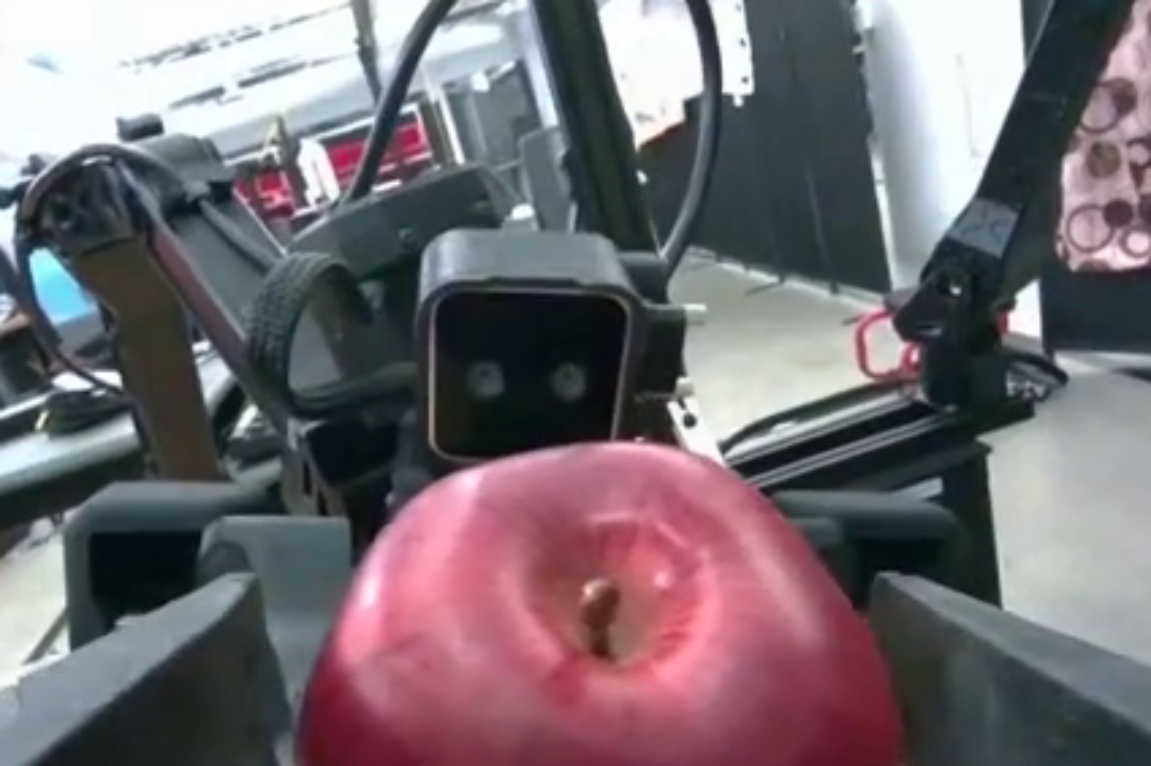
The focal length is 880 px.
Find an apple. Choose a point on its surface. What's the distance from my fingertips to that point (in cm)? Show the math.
Where the fingertips would meet: at (572, 611), depth ≈ 11.0 cm
Apple: at (601, 721), depth ≈ 8.3 cm
Forward = object depth - fingertip depth = 8.3 - 11.0 = -2.7 cm
Right of the fingertips ≈ 0.0 cm
Down from the fingertips ≈ 0.6 cm
Distance = sqrt(forward^2 + right^2 + down^2) = sqrt((-2.7)^2 + 0.0^2 + 0.6^2) = 2.8 cm
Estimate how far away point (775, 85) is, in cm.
407.6
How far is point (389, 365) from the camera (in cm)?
25.3
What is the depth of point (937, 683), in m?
0.091
